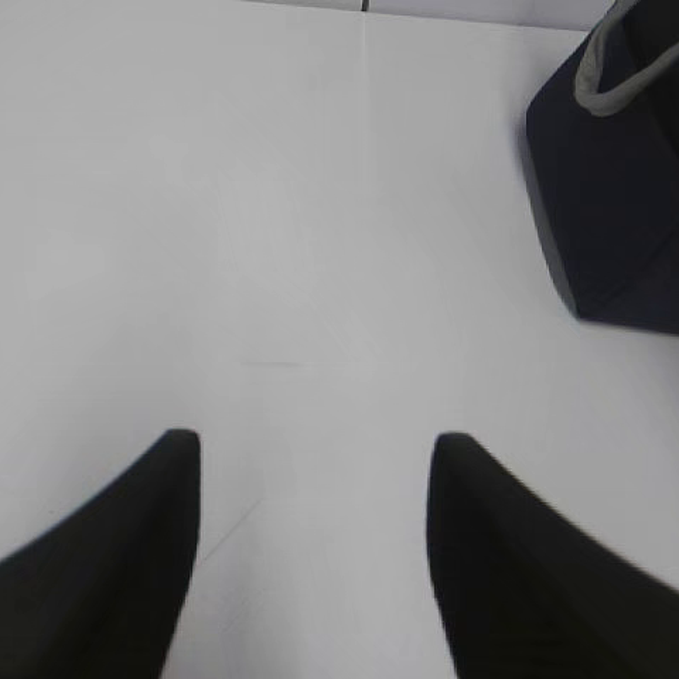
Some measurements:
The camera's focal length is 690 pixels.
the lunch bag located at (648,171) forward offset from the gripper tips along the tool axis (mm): 307
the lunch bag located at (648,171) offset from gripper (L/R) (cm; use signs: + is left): -19.1
